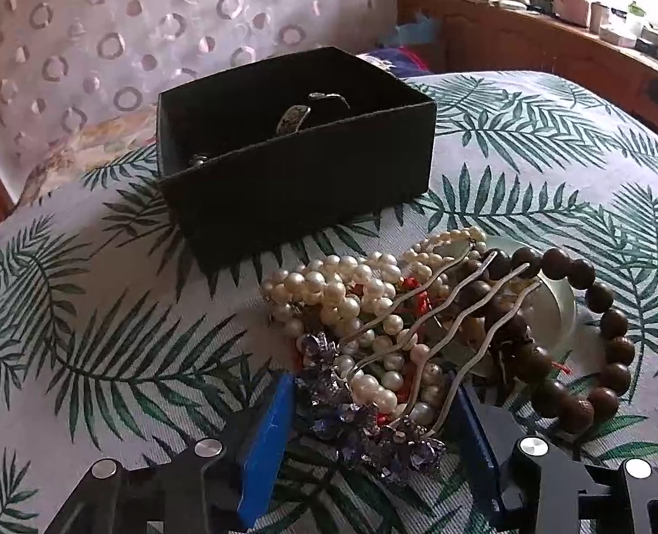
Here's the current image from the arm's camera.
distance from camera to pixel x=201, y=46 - 62.5 inches
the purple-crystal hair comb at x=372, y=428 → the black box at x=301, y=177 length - 4.1 inches
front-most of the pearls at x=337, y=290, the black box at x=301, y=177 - the pearls
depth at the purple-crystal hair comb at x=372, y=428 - 4.1 inches
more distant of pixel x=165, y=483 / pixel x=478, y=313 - pixel x=478, y=313
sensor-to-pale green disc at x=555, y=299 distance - 5.6 inches
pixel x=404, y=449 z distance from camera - 4.0 inches
